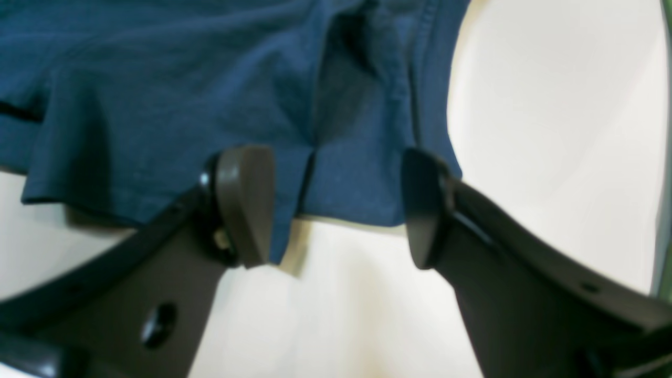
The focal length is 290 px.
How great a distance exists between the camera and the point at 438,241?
0.085 meters

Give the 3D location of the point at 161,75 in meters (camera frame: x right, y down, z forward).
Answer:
(-0.108, -0.070, 0.177)

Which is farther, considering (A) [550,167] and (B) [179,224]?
(A) [550,167]

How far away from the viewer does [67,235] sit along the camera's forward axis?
0.168 m

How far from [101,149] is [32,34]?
0.294ft

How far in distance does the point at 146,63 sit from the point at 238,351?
183 mm

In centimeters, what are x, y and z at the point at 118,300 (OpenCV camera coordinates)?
(-4.2, 2.1, 5.4)

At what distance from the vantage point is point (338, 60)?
0.605 ft

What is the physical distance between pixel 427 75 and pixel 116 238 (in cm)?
21.7

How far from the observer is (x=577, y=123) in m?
0.194

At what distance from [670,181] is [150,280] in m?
0.298

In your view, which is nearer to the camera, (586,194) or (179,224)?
(179,224)

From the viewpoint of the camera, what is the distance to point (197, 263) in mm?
79

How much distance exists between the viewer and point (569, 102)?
195mm

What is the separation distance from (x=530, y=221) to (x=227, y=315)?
0.652 feet

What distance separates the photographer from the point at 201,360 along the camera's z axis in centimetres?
16.7

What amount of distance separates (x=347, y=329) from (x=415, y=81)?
162 millimetres

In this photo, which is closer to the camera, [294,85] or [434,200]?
[434,200]

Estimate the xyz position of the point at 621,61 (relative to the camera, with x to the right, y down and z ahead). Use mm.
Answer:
(201, -91, 199)

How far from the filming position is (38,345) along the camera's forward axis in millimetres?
41

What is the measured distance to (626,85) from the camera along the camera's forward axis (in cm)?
19.8
